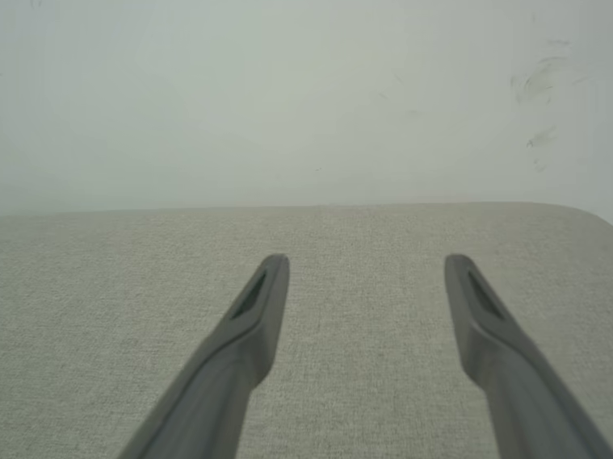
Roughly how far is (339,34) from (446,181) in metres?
0.279

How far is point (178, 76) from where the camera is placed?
0.620 m

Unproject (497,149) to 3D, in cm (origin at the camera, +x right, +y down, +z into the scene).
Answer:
(30.5, -13.0, 59.9)

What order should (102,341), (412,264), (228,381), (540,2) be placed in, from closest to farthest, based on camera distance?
(228,381), (102,341), (412,264), (540,2)

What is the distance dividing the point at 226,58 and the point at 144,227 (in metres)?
0.289

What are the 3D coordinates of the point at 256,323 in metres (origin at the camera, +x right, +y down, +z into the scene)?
(-0.011, 0.020, 0.087)

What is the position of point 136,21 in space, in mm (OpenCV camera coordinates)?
(-235, -292, 592)

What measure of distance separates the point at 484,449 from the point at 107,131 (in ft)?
2.250

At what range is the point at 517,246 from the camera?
0.351 m

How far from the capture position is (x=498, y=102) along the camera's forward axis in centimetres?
56.8

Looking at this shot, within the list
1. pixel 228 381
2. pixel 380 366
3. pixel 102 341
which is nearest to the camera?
pixel 228 381

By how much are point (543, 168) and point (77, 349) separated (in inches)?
25.77

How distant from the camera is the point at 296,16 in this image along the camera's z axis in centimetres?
56.0

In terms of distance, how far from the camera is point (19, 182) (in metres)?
0.736

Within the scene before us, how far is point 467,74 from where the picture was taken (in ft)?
1.830

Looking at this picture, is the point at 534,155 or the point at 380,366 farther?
the point at 534,155

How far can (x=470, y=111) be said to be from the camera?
1.905 feet

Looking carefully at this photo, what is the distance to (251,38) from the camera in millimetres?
581

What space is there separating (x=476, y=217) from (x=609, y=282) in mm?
146

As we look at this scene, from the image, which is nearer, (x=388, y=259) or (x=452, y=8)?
(x=388, y=259)

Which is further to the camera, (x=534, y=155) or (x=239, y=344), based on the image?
(x=534, y=155)

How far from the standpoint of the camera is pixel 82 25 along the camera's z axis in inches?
23.81

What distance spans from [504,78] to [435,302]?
43.1cm
